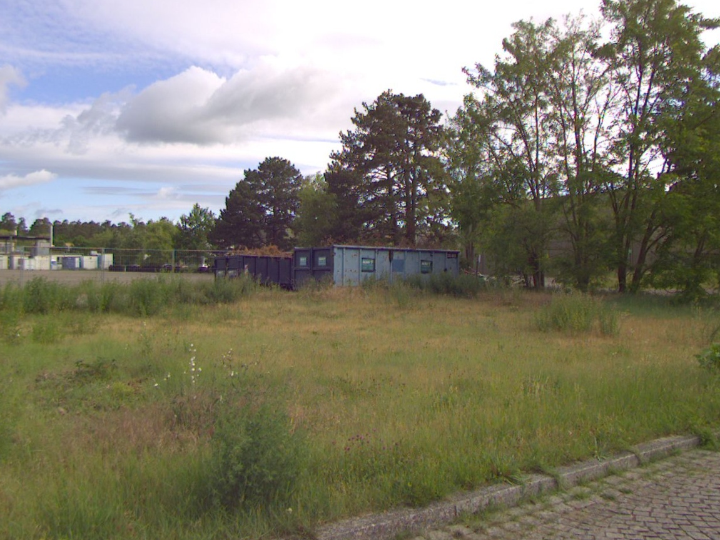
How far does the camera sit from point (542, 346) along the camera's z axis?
10.4 meters

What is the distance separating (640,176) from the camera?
18.7 metres

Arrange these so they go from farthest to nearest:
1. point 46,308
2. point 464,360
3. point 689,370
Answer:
1. point 46,308
2. point 464,360
3. point 689,370

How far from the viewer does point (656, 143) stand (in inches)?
702

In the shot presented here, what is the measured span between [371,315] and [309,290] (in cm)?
460

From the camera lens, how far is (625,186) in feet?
67.9

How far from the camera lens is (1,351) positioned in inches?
321

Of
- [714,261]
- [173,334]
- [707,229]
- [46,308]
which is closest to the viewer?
[173,334]

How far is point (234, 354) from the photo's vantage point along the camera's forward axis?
9249 mm

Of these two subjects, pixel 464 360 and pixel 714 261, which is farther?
pixel 714 261

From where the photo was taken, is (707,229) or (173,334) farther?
(707,229)

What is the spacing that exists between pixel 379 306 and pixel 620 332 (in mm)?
5540

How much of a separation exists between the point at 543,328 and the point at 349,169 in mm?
48200

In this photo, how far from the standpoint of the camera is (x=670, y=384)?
277 inches

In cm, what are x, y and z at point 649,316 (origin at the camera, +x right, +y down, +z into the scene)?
(663, 103, 1498)

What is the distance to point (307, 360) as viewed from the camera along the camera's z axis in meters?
8.97

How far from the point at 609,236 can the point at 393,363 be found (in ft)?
45.4

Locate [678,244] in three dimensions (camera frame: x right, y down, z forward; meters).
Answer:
(9.64, -0.77, 19.84)

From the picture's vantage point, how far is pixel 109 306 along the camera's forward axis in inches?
582

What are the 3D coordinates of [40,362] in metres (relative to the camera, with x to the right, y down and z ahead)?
(-4.27, 1.19, 7.89)

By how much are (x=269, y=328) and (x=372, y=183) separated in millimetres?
50156

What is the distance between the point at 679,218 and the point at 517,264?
736cm

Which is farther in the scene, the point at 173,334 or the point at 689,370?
the point at 173,334
